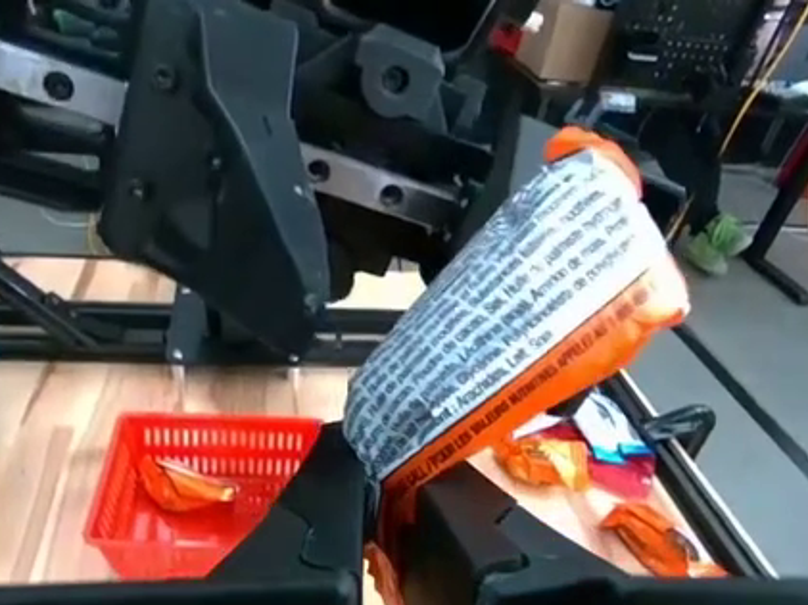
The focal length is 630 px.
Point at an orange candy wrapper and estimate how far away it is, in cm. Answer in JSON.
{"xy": [183, 490], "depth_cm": 44.6}
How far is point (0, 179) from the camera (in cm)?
14.9
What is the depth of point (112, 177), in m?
0.133
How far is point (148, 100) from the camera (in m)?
0.125
